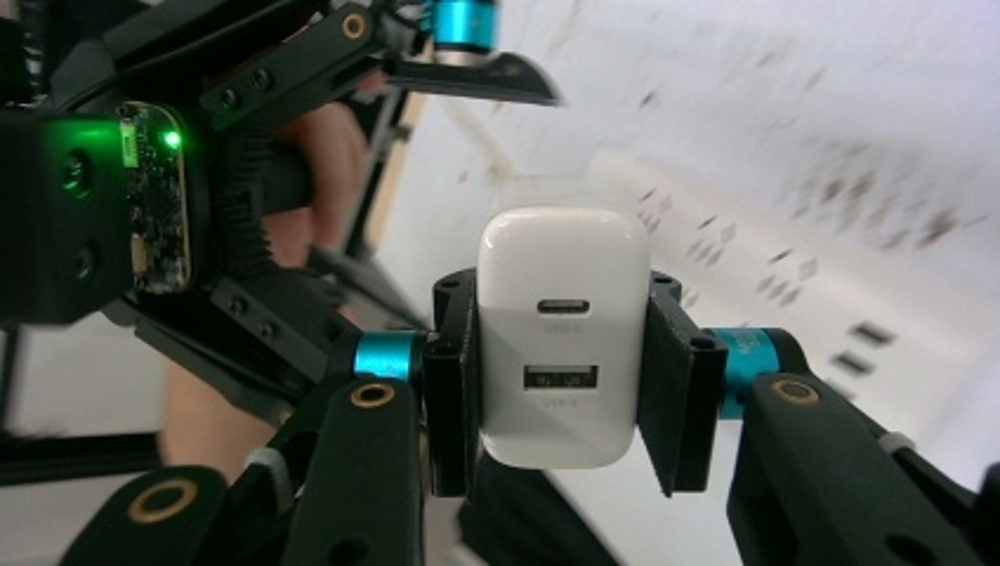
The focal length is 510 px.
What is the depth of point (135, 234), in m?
0.133
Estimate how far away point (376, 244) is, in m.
0.614
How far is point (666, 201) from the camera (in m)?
0.281
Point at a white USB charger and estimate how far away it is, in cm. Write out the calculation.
Location: (562, 270)
Edges: (482, 333), (642, 333)
Apparent size = 642 − 482 = 160 px
Real size ≈ 2.9 cm
Distance from the camera = focal length × real size ÷ apparent size = 510 × 2.9 ÷ 160 = 9.2 cm
